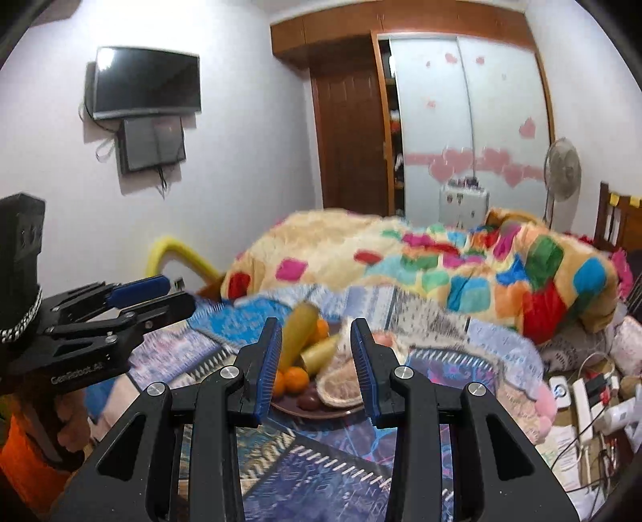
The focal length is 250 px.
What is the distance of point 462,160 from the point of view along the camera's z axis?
1606mm

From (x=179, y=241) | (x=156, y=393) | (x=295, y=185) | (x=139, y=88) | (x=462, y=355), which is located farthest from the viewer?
(x=295, y=185)

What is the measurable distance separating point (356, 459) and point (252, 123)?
2.169 m

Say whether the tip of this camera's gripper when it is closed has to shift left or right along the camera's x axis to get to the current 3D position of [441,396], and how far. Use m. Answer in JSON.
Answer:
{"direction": "right", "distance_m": 0.041}

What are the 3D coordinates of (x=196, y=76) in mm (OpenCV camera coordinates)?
(-727, -1174, 1073)

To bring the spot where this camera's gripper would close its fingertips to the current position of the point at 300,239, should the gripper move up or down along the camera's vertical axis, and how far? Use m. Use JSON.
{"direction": "up", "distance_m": 0.130}

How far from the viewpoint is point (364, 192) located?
2646mm

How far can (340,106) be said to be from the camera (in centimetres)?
236.0

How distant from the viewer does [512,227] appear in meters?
0.665

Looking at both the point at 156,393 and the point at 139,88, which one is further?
the point at 139,88

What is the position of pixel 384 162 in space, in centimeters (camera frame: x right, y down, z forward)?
(75.6, -110.6, 241.5)

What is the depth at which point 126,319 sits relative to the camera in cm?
10.6

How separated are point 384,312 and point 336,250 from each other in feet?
1.091

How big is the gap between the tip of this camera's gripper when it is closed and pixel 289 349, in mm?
183

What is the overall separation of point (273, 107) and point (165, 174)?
1.345 m

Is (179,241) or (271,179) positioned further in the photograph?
(271,179)

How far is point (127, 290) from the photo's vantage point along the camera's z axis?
15.6 centimetres

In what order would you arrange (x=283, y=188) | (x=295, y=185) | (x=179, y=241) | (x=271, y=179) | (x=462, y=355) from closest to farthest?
(x=462, y=355) → (x=179, y=241) → (x=271, y=179) → (x=283, y=188) → (x=295, y=185)

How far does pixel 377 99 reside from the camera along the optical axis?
214.6 centimetres

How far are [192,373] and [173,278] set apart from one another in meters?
1.169

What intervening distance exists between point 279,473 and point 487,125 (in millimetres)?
2278

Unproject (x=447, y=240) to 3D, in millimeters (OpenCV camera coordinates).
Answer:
(564, -110, 933)

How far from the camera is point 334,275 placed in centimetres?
67.3

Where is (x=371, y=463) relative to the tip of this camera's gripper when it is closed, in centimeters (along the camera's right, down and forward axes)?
(5.8, 16.3, 5.9)

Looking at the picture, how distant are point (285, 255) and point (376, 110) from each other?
2274mm

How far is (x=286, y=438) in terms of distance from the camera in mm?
228

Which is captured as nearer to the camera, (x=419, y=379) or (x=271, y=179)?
(x=419, y=379)
